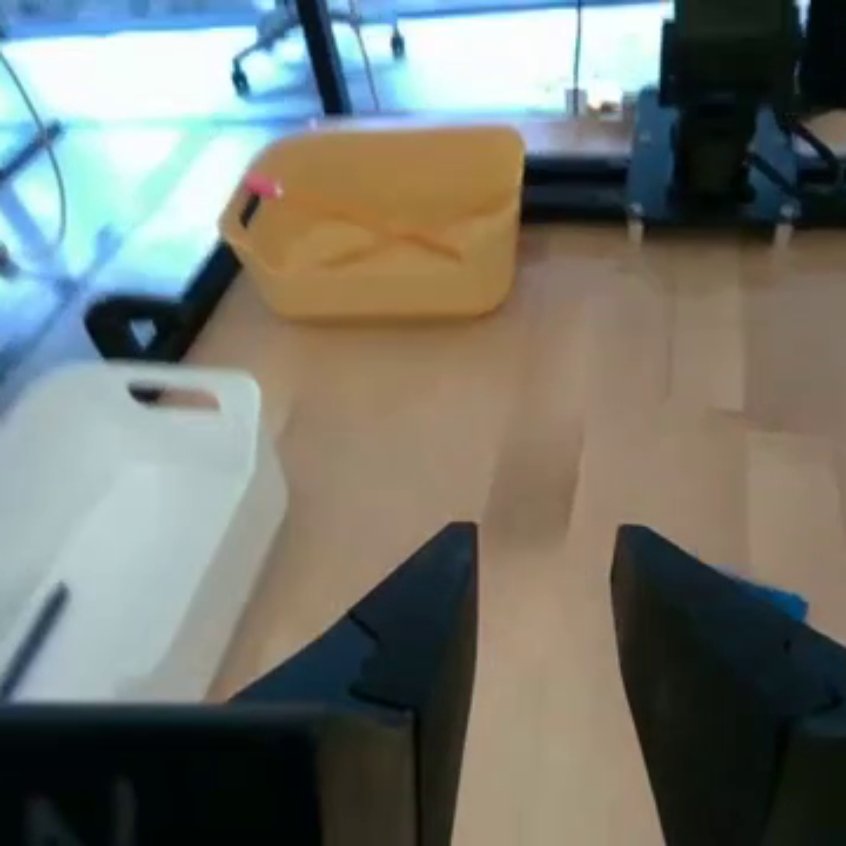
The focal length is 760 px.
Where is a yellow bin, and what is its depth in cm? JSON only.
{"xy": [381, 238], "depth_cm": 61.1}
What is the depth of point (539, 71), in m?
2.593
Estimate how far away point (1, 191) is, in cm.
255.0
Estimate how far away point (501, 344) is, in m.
0.518
